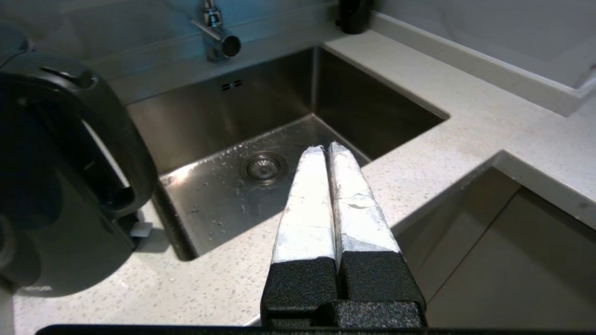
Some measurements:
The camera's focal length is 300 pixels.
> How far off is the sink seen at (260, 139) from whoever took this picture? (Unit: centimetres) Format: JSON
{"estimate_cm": 80.4}
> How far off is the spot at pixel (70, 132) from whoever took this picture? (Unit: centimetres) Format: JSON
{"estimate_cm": 22.0}
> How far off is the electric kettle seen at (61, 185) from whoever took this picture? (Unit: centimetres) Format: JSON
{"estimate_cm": 24.0}
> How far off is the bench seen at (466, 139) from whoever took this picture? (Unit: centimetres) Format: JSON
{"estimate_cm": 49.3}
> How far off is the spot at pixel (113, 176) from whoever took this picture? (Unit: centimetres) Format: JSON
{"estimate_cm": 26.3}
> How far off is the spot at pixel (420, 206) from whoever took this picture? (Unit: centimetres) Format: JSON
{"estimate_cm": 39.8}
